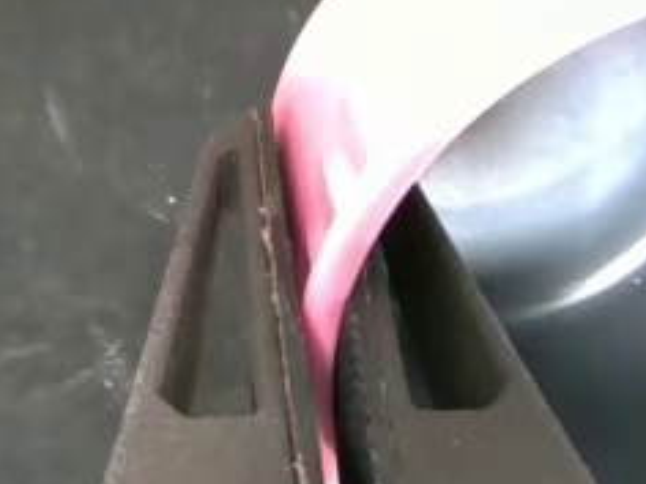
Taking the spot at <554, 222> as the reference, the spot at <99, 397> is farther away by 7.9 centimetres.
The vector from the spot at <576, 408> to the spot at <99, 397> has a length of 13.1 centimetres.
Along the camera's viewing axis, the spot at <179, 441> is 7.8 centimetres out.
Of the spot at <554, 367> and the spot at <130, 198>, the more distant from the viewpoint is the spot at <130, 198>.
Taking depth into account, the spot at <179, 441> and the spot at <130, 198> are 15.7 centimetres apart.
